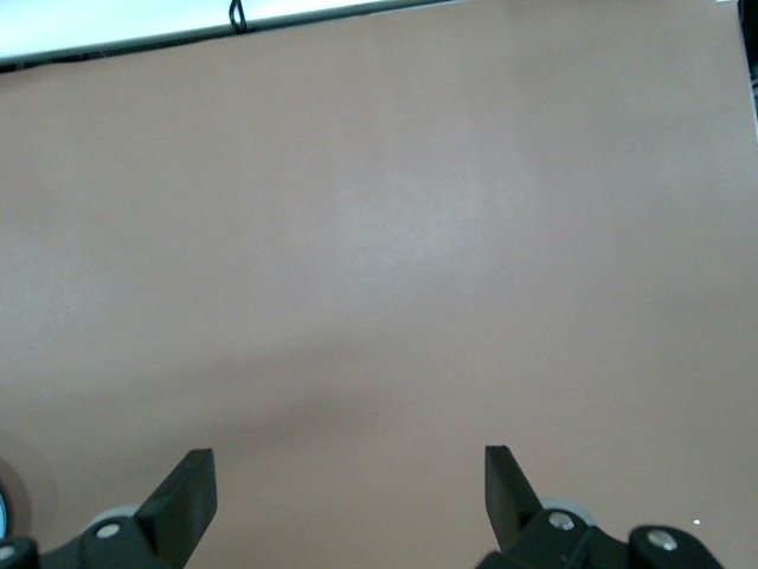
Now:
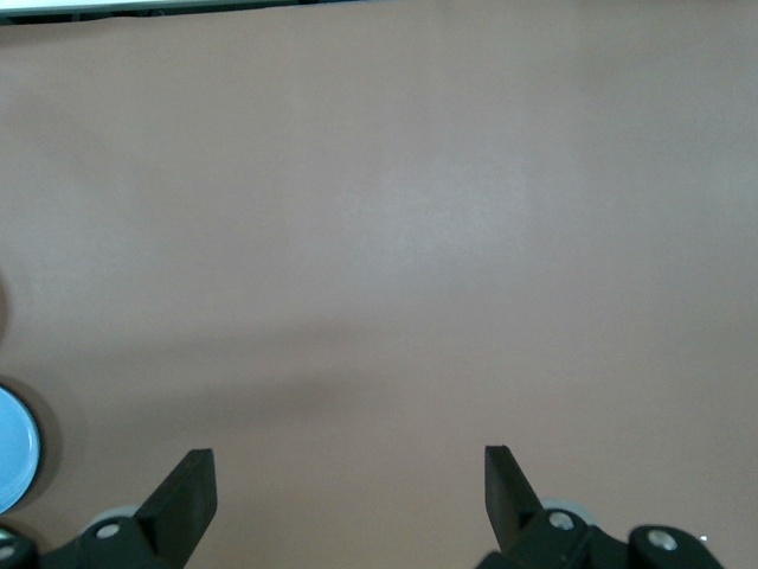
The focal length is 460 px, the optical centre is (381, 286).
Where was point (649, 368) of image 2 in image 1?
[622, 358]
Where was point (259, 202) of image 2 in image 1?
[214, 234]
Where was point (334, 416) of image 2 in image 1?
[312, 443]
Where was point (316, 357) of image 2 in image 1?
[288, 385]
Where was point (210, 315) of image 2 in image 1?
[175, 354]
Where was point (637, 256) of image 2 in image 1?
[596, 249]
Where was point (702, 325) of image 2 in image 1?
[668, 310]
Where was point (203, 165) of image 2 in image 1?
[153, 203]
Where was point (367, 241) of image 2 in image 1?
[327, 262]
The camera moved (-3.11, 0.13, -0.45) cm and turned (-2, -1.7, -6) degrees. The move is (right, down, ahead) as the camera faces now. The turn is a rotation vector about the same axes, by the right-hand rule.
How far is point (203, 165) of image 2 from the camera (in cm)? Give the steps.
Same point in image 1: (153, 203)
Lens distortion: small
With the camera's turn undone = (153, 203) rotated by (2, 1.7, 6) degrees = (179, 165)
Parallax in x = 179 - 203 = -24 px
Pixels from centre = 179 - 381 = -202 px
Depth = (focal length * move right - pixels from centre * move ahead) / parallax = (460 * (-3.11) - (-202) * (-0.45)) / (-24) = (-1430.6 - 90.9) / (-24) = -1521.5 / (-24) = 63.4 cm
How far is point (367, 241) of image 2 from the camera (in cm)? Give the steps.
Same point in image 1: (327, 262)
Lens distortion: small
With the camera's turn undone = (327, 262) rotated by (2, 1.7, 6) degrees = (344, 241)
Parallax in x = 344 - 367 = -23 px
Pixels from centre = 344 - 381 = -37 px
Depth = (focal length * move right - pixels from centre * move ahead) / parallax = (460 * (-3.11) - (-37) * (-0.45)) / (-23) = (-1430.6 - 16.65) / (-23) = -1447.25 / (-23) = 62.9 cm
